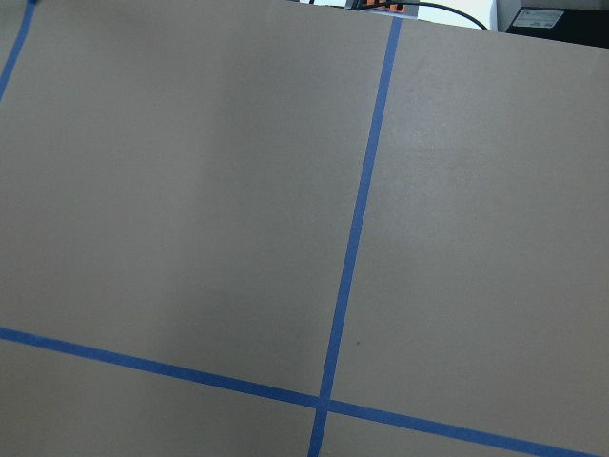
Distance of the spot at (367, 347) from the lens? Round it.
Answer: 40 cm.
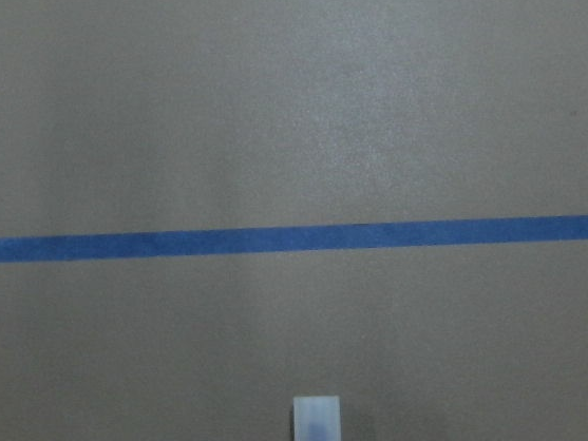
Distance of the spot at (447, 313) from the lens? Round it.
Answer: 18 cm.
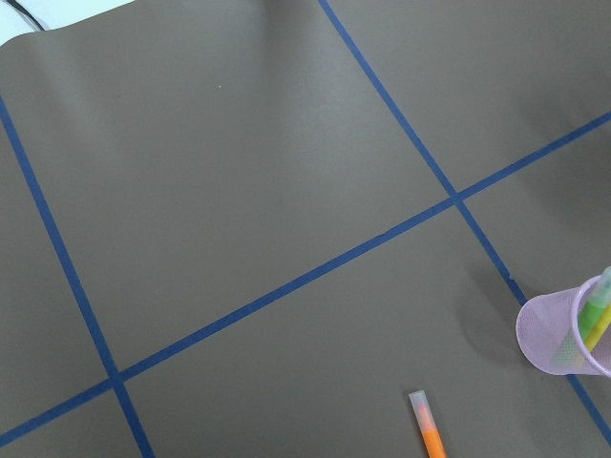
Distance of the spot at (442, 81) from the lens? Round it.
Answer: 54 cm.
